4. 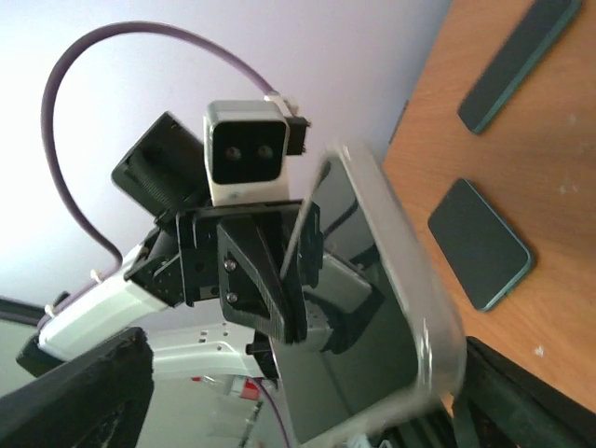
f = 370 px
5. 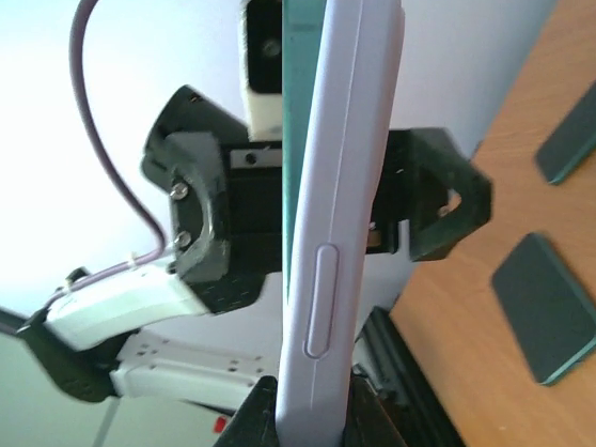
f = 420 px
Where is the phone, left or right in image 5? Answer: right
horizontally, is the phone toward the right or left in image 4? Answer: right
